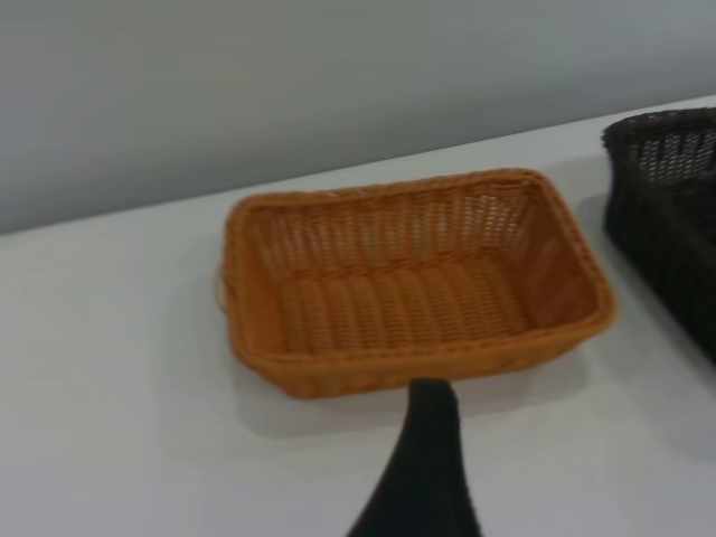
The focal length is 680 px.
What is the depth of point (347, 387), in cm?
54.3
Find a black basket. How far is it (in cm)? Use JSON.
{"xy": [660, 218], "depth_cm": 57.9}
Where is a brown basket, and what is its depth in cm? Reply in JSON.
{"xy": [459, 276], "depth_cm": 63.8}
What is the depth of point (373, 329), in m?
0.604
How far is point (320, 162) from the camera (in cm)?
83.4
